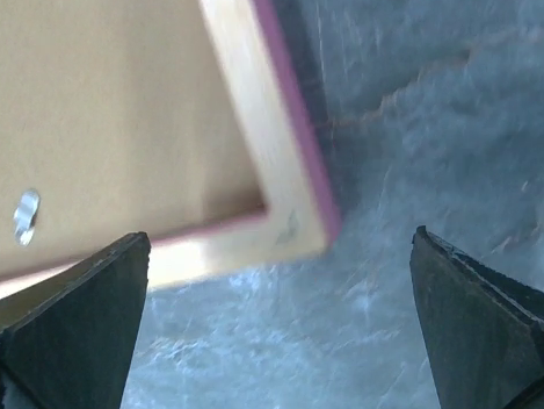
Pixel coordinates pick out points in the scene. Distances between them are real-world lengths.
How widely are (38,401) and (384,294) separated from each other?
4.67 inches

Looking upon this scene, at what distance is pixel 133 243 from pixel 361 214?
75 mm

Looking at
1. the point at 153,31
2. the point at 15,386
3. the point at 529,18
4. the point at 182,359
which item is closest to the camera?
the point at 15,386

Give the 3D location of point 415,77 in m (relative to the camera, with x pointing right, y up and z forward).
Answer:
(0.044, 0.039, 0.151)

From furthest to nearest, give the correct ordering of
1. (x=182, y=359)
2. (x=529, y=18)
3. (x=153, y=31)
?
1. (x=182, y=359)
2. (x=153, y=31)
3. (x=529, y=18)

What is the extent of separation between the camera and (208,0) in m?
0.148

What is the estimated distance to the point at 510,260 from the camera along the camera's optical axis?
158 millimetres

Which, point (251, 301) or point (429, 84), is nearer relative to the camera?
point (429, 84)

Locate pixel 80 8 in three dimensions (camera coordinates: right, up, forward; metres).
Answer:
(-0.069, 0.071, 0.179)

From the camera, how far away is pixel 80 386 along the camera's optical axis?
0.100 metres

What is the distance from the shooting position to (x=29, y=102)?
0.645 ft

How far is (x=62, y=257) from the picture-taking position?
0.696 ft

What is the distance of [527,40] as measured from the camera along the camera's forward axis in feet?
0.458

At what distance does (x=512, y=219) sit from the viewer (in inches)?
6.07

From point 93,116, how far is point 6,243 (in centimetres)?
7.5

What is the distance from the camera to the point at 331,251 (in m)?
0.175

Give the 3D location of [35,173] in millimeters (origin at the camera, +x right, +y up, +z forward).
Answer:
(-96, 13, 205)

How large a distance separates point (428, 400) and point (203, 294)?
0.298 ft

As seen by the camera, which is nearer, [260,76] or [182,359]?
[260,76]

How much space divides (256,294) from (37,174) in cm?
10.2

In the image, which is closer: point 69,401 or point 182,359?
point 69,401

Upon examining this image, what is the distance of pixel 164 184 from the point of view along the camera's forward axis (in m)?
0.188
